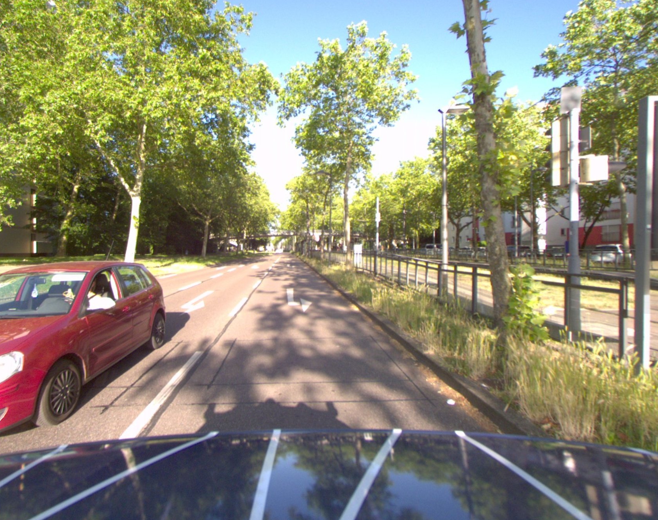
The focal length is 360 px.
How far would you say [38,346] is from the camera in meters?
2.86

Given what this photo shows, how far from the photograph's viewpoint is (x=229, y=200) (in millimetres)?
42676

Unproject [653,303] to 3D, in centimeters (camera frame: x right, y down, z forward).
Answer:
(284, 38, 370)

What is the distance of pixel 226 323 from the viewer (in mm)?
7983

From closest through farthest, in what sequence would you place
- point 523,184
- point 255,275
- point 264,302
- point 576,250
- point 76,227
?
point 523,184, point 576,250, point 264,302, point 255,275, point 76,227

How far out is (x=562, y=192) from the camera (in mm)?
6315

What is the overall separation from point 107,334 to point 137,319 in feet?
2.45

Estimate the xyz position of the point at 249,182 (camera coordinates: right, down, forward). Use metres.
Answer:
(-9.13, -8.53, 37.87)

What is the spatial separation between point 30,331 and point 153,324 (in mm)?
2089

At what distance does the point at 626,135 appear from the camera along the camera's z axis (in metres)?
20.5

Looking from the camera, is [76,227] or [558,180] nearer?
[558,180]

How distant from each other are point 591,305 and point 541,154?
116ft

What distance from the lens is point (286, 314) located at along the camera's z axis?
8975 millimetres

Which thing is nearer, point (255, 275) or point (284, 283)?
point (284, 283)

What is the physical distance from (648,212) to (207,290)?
13.2 metres

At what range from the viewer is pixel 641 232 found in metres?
3.78

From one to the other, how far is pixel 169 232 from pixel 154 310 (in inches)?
1985

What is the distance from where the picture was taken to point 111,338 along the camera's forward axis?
386 centimetres

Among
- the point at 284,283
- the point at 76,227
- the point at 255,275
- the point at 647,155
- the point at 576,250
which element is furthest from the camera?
the point at 76,227

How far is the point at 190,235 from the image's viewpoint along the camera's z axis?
177 ft

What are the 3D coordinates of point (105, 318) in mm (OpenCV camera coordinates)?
(-2456, 642, 3545)

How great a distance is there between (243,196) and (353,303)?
115ft

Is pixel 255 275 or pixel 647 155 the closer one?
pixel 647 155
